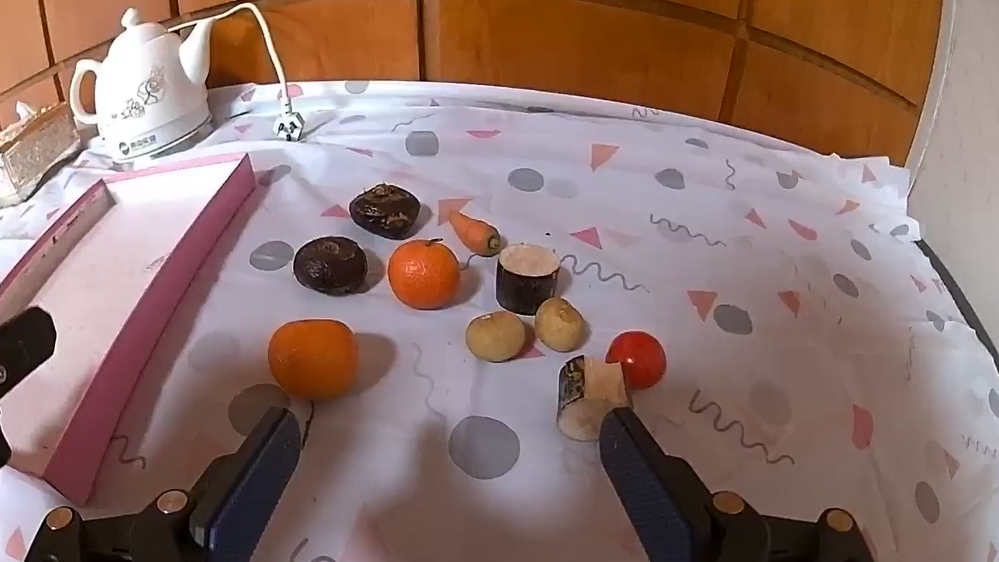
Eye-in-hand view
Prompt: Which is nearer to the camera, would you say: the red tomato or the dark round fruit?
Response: The red tomato.

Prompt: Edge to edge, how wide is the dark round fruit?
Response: 4.4 cm.

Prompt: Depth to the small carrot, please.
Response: 28.2 cm.

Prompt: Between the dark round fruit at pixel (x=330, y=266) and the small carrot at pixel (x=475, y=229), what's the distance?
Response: 9.7 cm.

